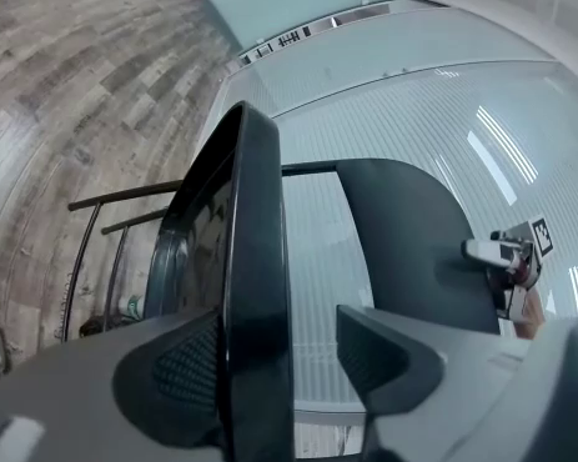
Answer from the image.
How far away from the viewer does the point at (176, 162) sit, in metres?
0.818 metres
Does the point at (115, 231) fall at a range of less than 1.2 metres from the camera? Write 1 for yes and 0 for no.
1
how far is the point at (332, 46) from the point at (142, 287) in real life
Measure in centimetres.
160.3 centimetres
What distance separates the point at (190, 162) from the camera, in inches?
35.8 inches
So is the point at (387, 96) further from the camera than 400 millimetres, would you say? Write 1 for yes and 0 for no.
1
